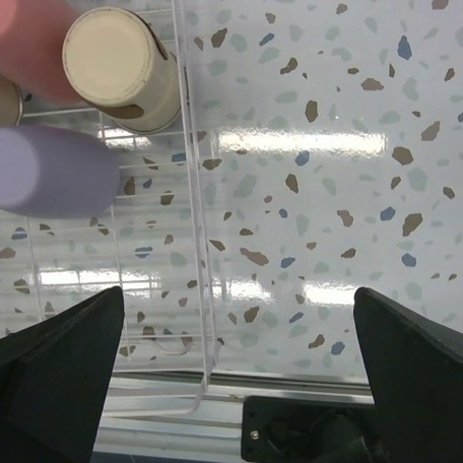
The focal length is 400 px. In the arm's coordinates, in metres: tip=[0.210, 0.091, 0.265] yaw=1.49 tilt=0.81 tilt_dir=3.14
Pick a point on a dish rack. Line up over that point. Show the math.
Dish rack: pixel (11, 269)
Where the gripper would land: (259, 250)
Offset right in the image ~ -0.267 m
Offset up in the image ~ -0.023 m
Image right, in the arm's axes = (cos(yaw), sin(yaw)) = (cos(1.49), sin(1.49)) = (0.081, 0.997)
Image up, in the arm's axes = (-sin(yaw), cos(yaw)) = (-0.997, 0.081)
Move = offset right * image right + offset up * image up = -0.267 * (0.081, 0.997) + (-0.023) * (-0.997, 0.081) = (0.001, -0.268) m
Goal = tip + move = (0.210, 0.091) + (0.001, -0.268) = (0.211, -0.177) m
Length of the move = sqrt(0.001**2 + (-0.268)**2) = 0.268 m
Already lined up (within 0.02 m)? 0.268 >= 0.02, so no
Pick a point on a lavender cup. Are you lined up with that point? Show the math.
Lavender cup: pixel (28, 172)
Where the gripper would land: (259, 250)
Offset right in the image ~ -0.145 m
Offset up in the image ~ 0.060 m
Image right, in the arm's axes = (cos(yaw), sin(yaw)) = (cos(1.49), sin(1.49)) = (0.081, 0.997)
Image up, in the arm's axes = (-sin(yaw), cos(yaw)) = (-0.997, 0.081)
Move = offset right * image right + offset up * image up = -0.145 * (0.081, 0.997) + 0.060 * (-0.997, 0.081) = (-0.072, -0.140) m
Goal = tip + move = (0.210, 0.091) + (-0.072, -0.140) = (0.138, -0.049) m
Length of the move = sqrt((-0.072)**2 + (-0.140)**2) = 0.157 m
Lined up (within 0.02 m)? 0.157 >= 0.02, so no
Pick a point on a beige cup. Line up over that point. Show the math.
Beige cup: pixel (119, 66)
Where the gripper would land: (259, 250)
Offset right in the image ~ -0.091 m
Offset up in the image ~ 0.132 m
Image right, in the arm's axes = (cos(yaw), sin(yaw)) = (cos(1.49), sin(1.49)) = (0.081, 0.997)
Image up, in the arm's axes = (-sin(yaw), cos(yaw)) = (-0.997, 0.081)
Move = offset right * image right + offset up * image up = -0.091 * (0.081, 0.997) + 0.132 * (-0.997, 0.081) = (-0.139, -0.080) m
Goal = tip + move = (0.210, 0.091) + (-0.139, -0.080) = (0.071, 0.011) m
Length of the move = sqrt((-0.139)**2 + (-0.080)**2) = 0.160 m
Already lined up (within 0.02 m)? 0.160 >= 0.02, so no
